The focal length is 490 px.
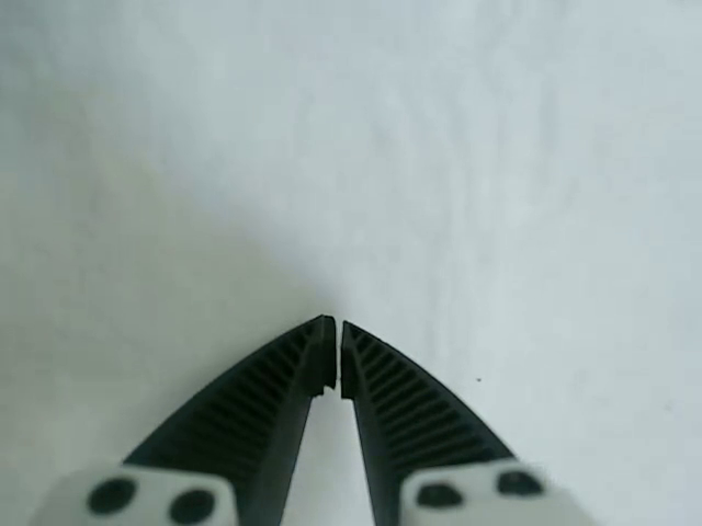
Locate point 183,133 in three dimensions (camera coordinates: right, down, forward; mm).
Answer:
(-42, -31, 117)

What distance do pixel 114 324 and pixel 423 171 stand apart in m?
0.085

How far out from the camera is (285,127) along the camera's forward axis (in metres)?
0.119

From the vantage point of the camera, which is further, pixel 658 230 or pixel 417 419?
pixel 658 230

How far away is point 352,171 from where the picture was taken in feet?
0.400

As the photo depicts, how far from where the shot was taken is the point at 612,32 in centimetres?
12.2

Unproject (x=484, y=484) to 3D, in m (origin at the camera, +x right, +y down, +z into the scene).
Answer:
(0.018, 0.033, 0.075)

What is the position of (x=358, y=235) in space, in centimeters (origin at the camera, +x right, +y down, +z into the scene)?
(-0.1, -0.7, 12.4)

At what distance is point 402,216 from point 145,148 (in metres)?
0.063

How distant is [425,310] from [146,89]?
86 mm

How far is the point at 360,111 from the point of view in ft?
0.394

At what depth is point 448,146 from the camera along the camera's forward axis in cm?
12.3

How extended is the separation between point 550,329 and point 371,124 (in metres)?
0.071

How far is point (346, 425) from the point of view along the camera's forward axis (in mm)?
130

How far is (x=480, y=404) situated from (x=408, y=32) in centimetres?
9.6

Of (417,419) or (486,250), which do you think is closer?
(417,419)

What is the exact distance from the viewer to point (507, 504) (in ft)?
0.235

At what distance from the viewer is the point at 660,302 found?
5.23 inches

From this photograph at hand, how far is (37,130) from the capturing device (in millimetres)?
115

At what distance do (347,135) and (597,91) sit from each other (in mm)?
64
